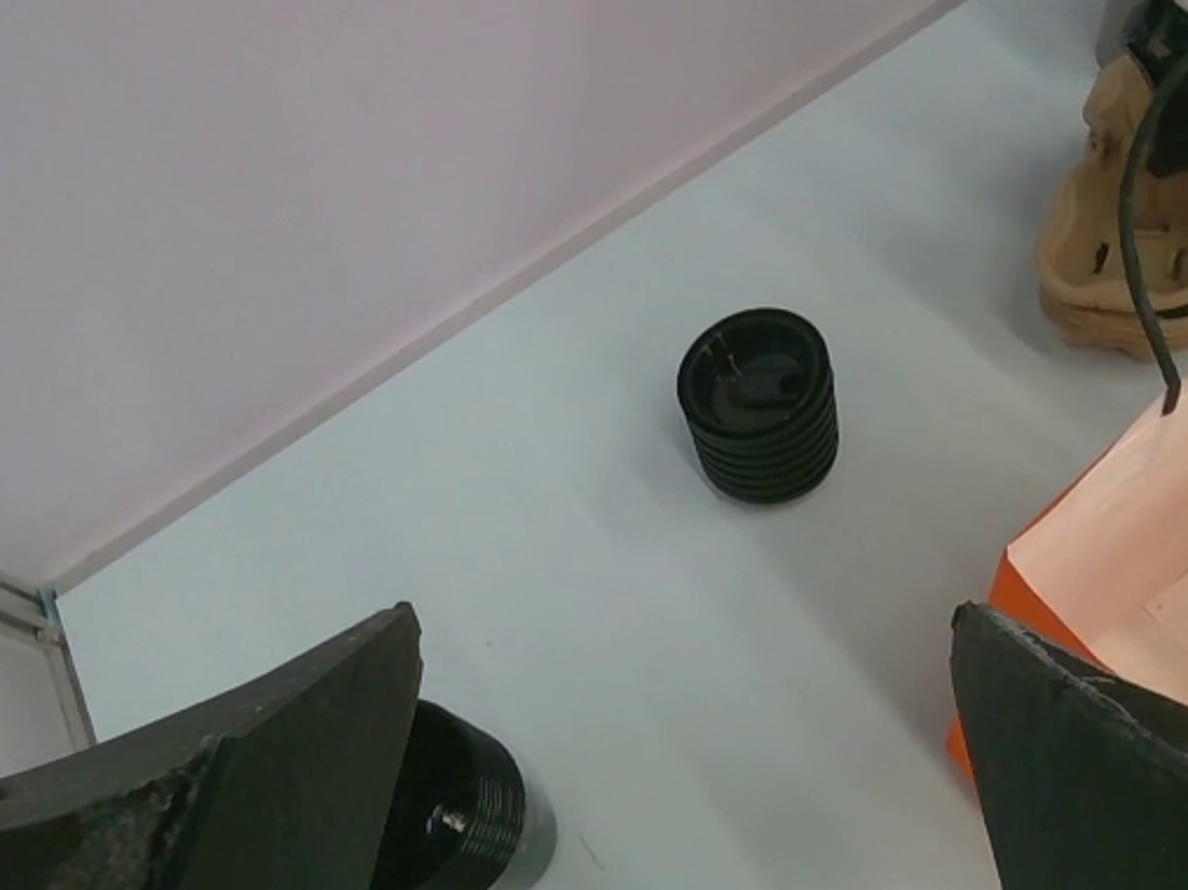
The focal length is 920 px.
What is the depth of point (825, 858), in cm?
48.5
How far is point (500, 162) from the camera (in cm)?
65.2
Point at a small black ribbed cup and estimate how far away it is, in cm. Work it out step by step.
Pixel: (755, 375)
Edges: (733, 316), (794, 498)
Span in pixels = √((794 - 733)² + (498 - 316)²) = 192 px
Physical span ≈ 11.6 cm
Distance = focal length · physical span / span in pixels = 920 · 11.6 / 192 = 55.6 cm
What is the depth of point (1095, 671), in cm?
11.3
